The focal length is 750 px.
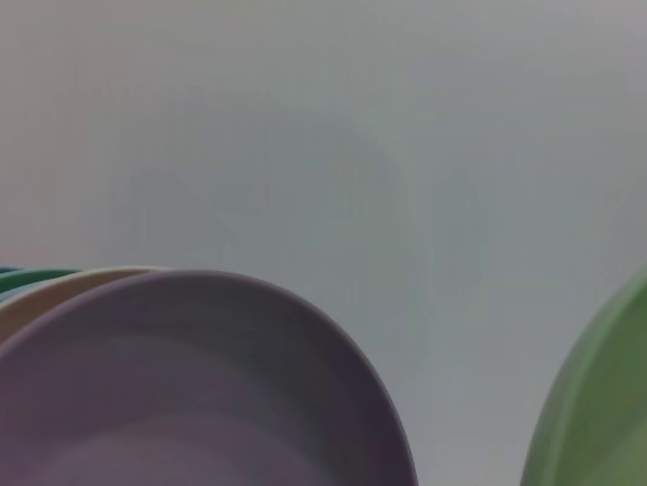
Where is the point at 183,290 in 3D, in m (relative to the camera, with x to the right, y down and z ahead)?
(-0.044, 0.015, 0.240)

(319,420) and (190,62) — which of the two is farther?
(190,62)

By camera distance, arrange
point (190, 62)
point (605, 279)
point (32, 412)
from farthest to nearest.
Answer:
point (605, 279) → point (190, 62) → point (32, 412)

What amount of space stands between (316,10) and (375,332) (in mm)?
218

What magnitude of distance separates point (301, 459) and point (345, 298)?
0.214 m

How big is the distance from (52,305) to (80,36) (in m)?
0.255

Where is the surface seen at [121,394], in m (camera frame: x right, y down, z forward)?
(-0.065, 0.049, 0.245)

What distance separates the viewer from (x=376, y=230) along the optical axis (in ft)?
1.675

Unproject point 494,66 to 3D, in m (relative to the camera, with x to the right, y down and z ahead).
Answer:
(0.124, -0.128, 0.549)

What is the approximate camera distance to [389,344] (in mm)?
506

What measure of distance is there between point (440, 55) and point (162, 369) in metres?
0.359

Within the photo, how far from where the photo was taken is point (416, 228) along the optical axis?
519 mm

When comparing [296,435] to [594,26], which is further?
[594,26]

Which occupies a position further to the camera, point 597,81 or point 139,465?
point 597,81

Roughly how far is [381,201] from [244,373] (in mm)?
258

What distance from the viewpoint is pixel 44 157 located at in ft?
1.419

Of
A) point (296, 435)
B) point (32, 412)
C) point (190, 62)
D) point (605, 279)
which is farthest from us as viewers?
point (605, 279)

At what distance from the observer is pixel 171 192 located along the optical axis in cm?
46.1

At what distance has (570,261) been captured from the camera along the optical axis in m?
0.556

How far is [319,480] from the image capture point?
0.293 metres

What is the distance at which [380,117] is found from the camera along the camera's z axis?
1.694 ft

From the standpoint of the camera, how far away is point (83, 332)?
225 mm

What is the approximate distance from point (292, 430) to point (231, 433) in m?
0.025
